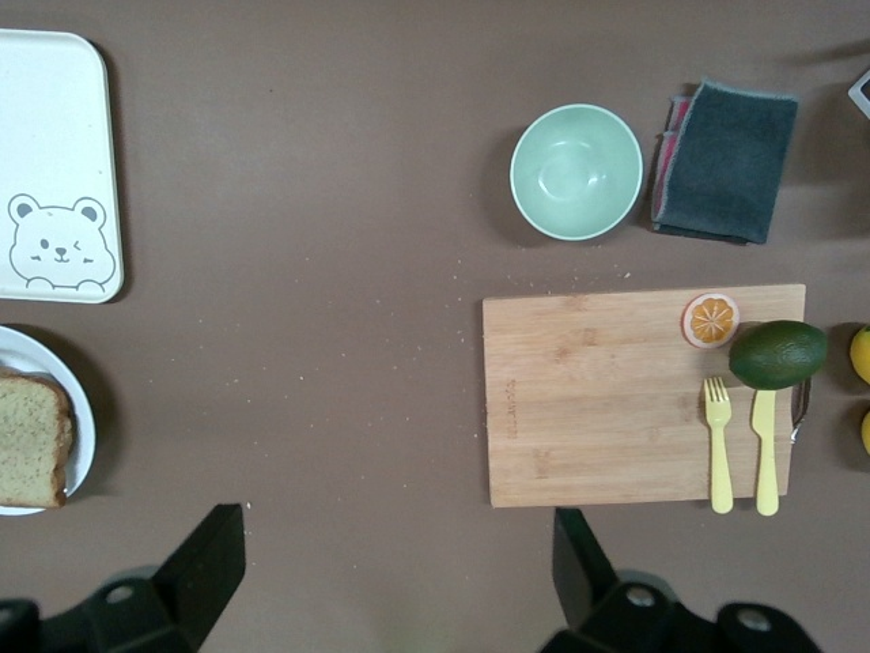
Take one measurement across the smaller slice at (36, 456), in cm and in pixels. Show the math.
Actual size ≈ 14.1 cm
Edge pixels: (36, 376), (36, 506)
Apparent size = 506 - 376 = 130 px
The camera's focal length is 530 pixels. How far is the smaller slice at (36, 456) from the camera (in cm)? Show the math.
Depth = focal length × actual size / apparent size = 530 × 14.1 / 130 = 57.5 cm
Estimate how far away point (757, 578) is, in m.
0.610
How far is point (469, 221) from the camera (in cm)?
54.0
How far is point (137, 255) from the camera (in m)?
0.562
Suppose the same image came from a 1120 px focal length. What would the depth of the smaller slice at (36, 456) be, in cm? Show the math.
Depth = focal length × actual size / apparent size = 1120 × 14.1 / 130 = 121.5 cm
